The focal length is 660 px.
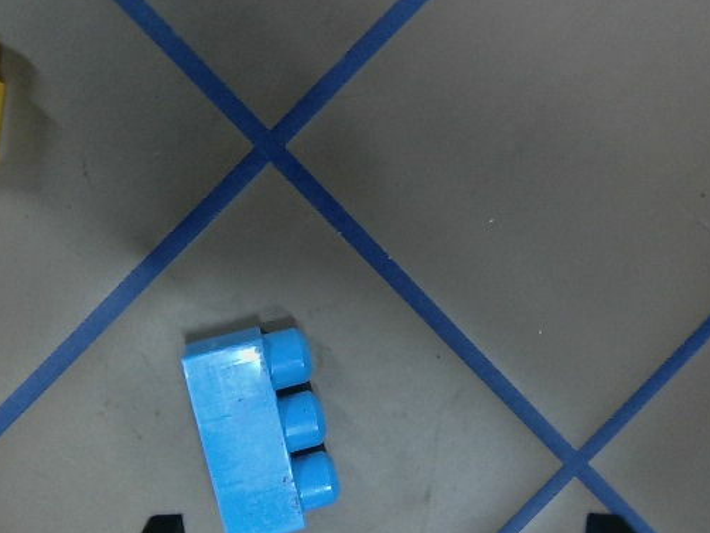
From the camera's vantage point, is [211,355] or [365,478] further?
[365,478]

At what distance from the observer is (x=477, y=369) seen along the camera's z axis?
34.3 centimetres

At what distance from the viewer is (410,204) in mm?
328

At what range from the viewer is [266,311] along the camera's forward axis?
1.052 ft

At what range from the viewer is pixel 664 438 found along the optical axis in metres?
0.365

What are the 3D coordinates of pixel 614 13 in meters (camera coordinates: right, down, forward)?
(0.130, -0.127, 0.336)

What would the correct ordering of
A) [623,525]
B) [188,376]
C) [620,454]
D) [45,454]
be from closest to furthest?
1. [623,525]
2. [188,376]
3. [45,454]
4. [620,454]

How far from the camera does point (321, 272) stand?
323mm

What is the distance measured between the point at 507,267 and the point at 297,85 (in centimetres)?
13.9

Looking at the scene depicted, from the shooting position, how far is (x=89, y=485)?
1.030 ft

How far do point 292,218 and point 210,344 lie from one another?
72 millimetres

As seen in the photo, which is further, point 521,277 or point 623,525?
point 521,277

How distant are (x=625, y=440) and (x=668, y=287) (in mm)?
87

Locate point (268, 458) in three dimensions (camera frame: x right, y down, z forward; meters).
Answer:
(-0.040, 0.088, 0.295)

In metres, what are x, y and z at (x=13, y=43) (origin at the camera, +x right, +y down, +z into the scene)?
(-0.151, -0.099, 0.290)

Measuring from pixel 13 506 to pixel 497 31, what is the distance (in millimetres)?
330

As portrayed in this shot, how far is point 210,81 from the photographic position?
0.305 m

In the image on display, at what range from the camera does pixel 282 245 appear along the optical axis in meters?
0.319

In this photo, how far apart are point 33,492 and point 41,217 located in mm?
133

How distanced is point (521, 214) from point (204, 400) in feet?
0.596

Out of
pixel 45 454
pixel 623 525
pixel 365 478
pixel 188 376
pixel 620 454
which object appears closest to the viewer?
pixel 623 525

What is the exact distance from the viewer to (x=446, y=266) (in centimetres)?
33.4

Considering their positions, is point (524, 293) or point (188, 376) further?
point (524, 293)
